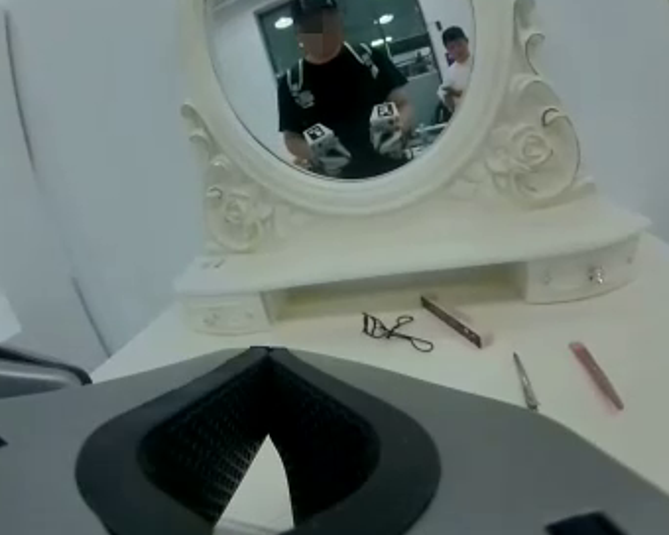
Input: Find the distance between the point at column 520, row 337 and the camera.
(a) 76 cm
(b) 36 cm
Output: (b)
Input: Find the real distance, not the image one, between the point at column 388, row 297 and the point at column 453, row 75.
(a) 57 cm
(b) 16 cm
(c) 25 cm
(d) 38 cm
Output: (d)
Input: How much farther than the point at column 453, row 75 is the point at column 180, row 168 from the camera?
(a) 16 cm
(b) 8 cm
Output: (a)
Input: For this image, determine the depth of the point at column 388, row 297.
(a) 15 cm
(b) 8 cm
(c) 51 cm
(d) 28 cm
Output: (c)
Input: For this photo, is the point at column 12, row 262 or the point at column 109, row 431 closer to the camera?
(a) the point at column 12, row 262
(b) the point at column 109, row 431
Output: (b)
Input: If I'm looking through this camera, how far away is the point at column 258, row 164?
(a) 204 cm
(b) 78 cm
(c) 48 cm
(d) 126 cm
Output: (c)
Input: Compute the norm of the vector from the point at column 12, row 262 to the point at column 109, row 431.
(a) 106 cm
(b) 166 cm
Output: (a)
